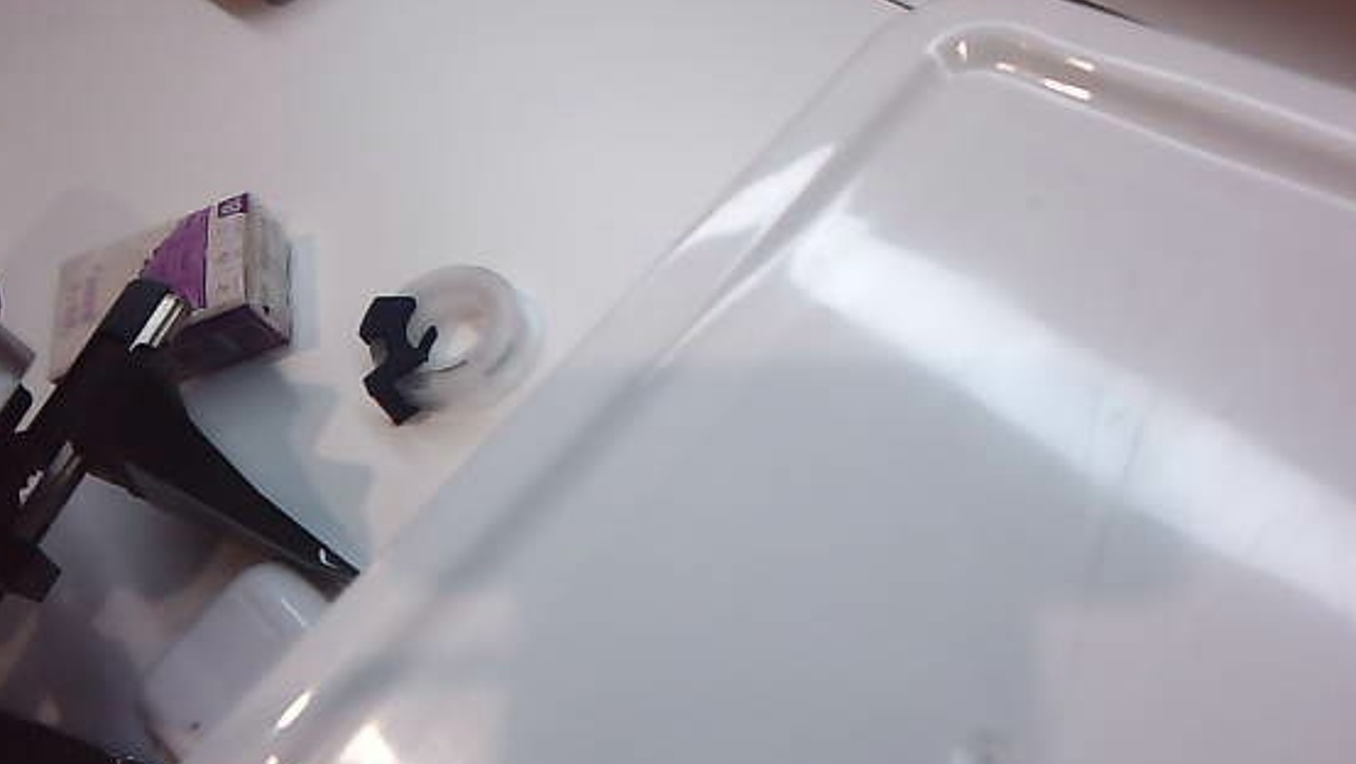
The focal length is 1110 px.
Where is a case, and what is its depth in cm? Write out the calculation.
Pixel: (223, 662)
Edges: (194, 623), (255, 683)
Apparent size = sqrt((255 - 194)**2 + (683 - 623)**2) = 86 px
True size ~ 2.5 cm
Distance from the camera = focal length * true size / apparent size = 1110 * 2.5 / 86 = 32.3 cm
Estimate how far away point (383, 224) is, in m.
0.404
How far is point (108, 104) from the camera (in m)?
0.503
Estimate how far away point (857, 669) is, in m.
0.268
